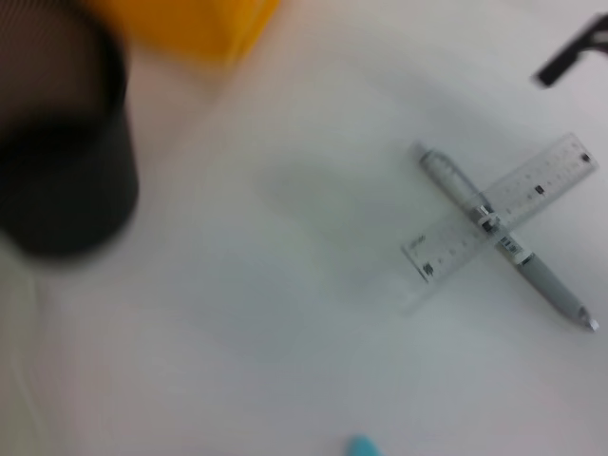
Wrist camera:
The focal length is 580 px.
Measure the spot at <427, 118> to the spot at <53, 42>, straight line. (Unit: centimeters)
22.3 centimeters
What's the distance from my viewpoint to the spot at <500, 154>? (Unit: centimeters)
37.0 centimeters
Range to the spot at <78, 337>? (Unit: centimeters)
28.8 centimeters
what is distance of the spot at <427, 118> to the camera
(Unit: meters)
0.369 meters
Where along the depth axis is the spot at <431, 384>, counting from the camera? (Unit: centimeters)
31.2 centimeters
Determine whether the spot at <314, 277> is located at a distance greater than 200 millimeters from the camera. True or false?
true
